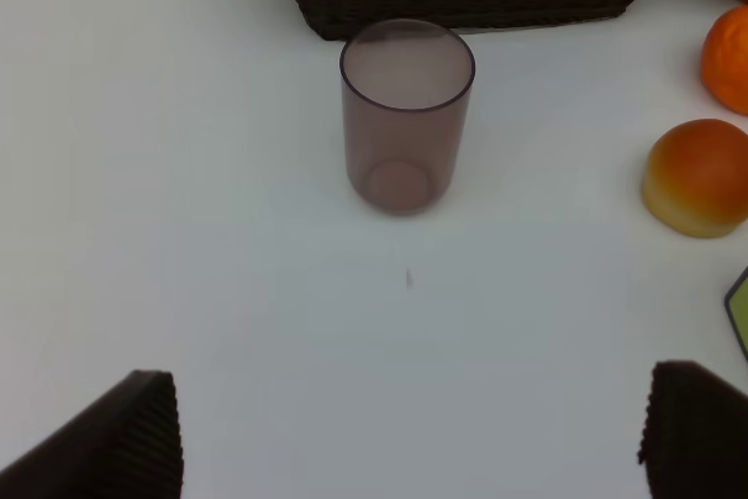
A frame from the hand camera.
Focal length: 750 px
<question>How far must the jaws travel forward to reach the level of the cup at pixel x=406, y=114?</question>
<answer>approx. 23.9 cm</answer>
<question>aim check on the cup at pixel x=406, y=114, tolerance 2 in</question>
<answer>yes</answer>
